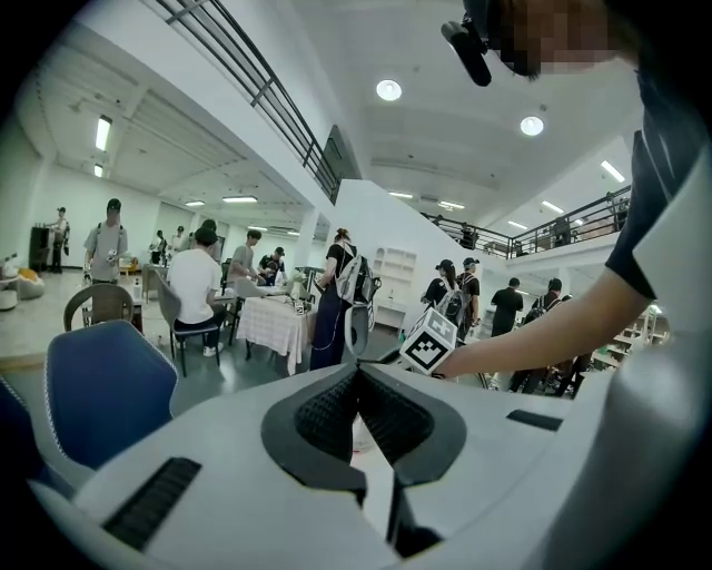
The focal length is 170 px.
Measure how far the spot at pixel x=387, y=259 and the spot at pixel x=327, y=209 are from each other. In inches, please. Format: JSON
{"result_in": 84.2}
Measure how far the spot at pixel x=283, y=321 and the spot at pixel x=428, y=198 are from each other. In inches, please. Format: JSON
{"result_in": 363.5}
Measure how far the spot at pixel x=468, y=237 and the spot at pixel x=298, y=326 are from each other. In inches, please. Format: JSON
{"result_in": 273.3}
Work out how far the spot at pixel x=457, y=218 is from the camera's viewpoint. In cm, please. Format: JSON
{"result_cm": 869.3}
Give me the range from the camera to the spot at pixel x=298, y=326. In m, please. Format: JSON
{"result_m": 1.425}
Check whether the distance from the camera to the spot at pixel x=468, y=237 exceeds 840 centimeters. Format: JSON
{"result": false}
